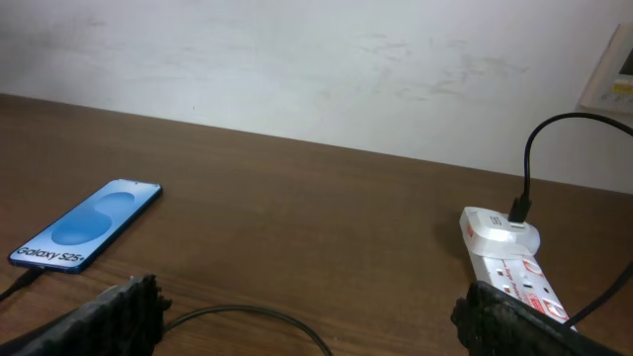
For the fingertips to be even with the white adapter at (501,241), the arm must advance 8 in.
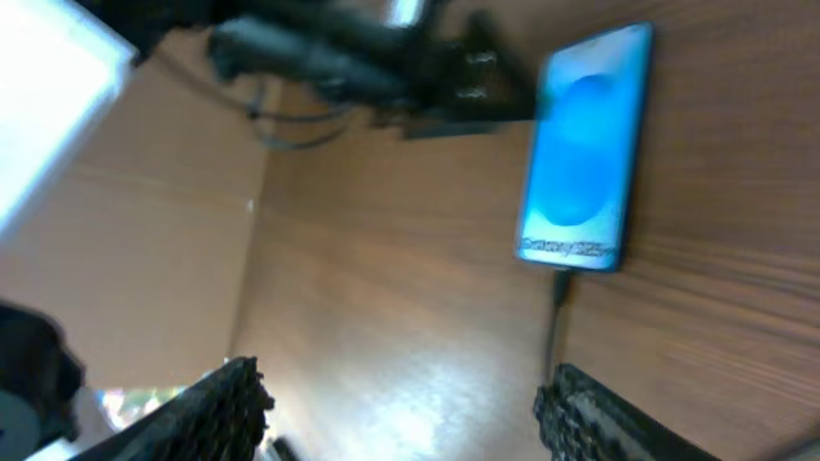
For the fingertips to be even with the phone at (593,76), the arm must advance 9 in.
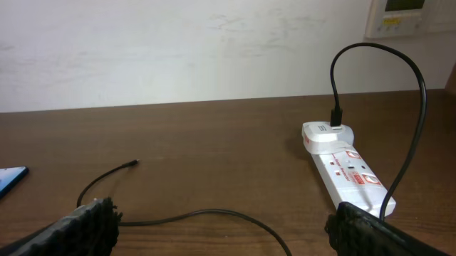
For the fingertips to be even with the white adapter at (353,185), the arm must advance 7 in.
